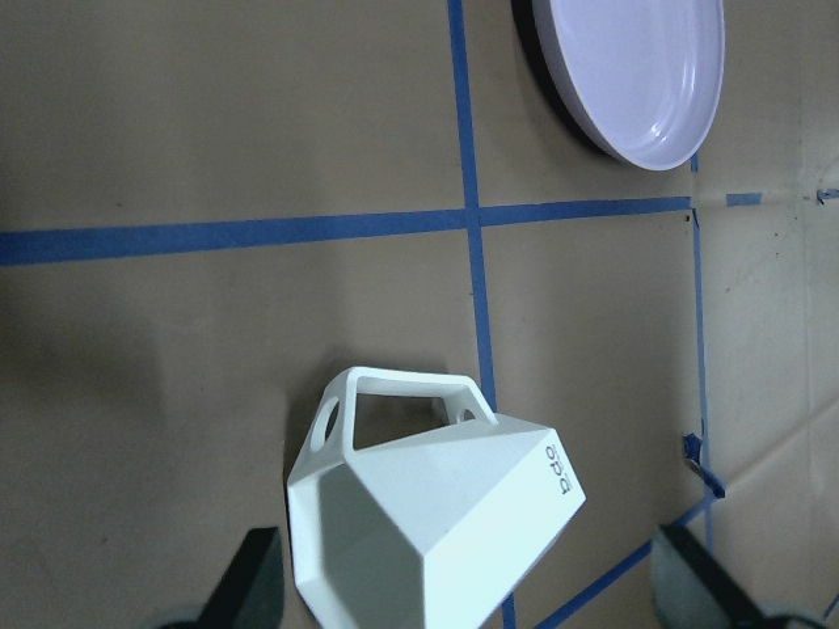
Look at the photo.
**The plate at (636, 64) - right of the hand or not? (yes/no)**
yes

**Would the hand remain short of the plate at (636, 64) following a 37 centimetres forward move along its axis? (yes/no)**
no

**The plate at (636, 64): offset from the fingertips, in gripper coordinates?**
right 12.4 centimetres; up 19.4 centimetres; forward 24.9 centimetres

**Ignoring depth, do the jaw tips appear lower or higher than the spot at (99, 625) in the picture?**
higher

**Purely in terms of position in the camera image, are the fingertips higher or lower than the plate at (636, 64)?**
lower

